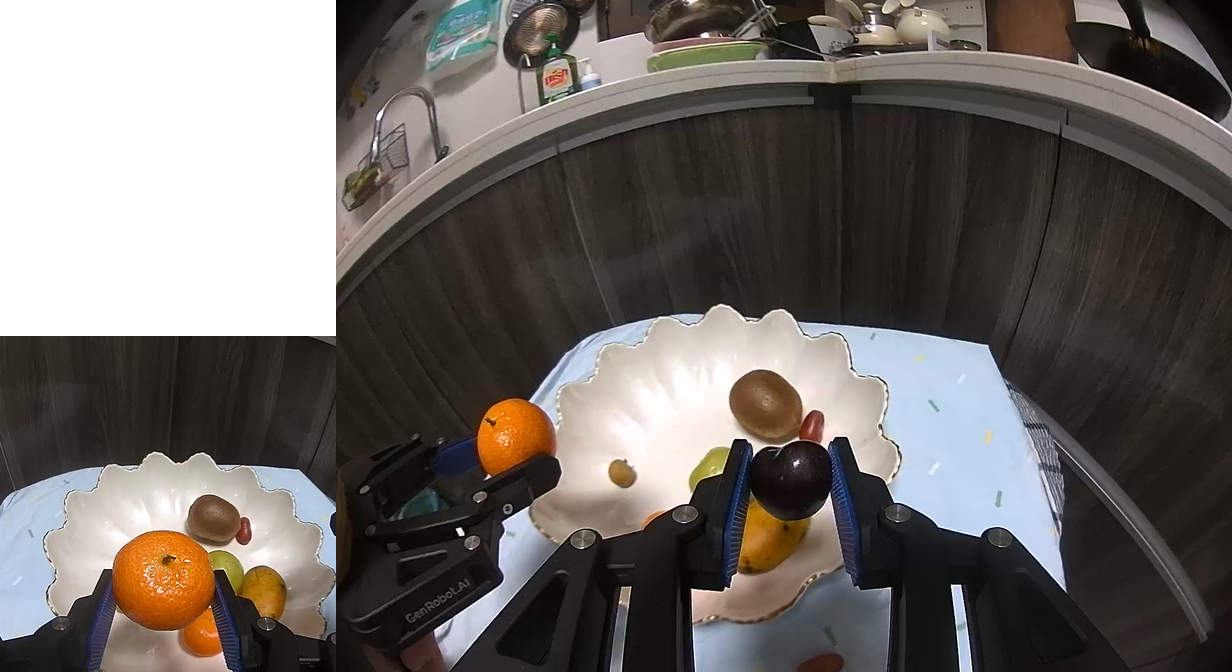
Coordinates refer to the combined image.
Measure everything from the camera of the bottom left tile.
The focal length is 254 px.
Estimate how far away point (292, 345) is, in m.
0.35
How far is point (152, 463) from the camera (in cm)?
31.8
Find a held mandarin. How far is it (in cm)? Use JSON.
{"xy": [163, 579], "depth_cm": 9.4}
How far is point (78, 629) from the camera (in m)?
0.07
